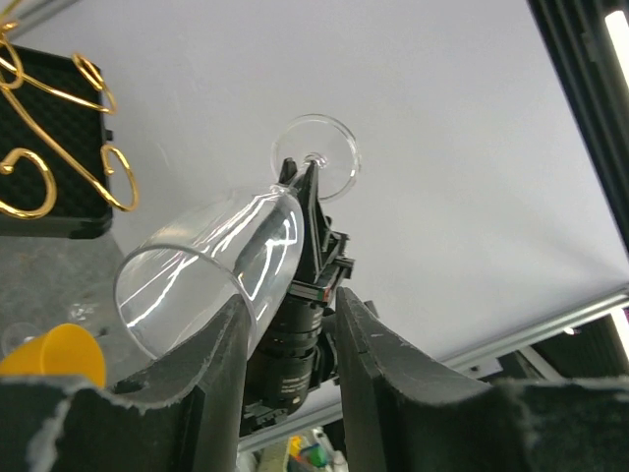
Please tell me the depth of the bowl at (217, 256) as seen from the camera. Answer in a sentence.
=> The camera is 13.7 cm from the bowl at (217, 256).
What's the camera depth reading for the surface at (85, 29)? Tell me briefly.
=> Roughly 84.1 cm.
How far does the surface at (511, 335) sit from the bowl at (217, 256)? Tell me briefly.
=> About 91.0 cm, straight-line.
